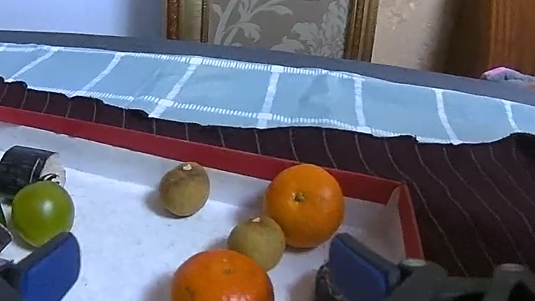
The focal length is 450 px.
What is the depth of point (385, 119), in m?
0.40
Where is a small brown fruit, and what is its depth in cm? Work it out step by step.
Pixel: (257, 243)
Edges: (236, 224), (283, 253)
Size in the image = √((283 - 236)² + (253 - 224)²) = 55 px
Real size ≈ 2.6 cm
Distance = focal length · real size / size in the image = 450 · 2.6 / 55 = 21.3 cm
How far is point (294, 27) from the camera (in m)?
0.83
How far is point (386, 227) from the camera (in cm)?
23.0
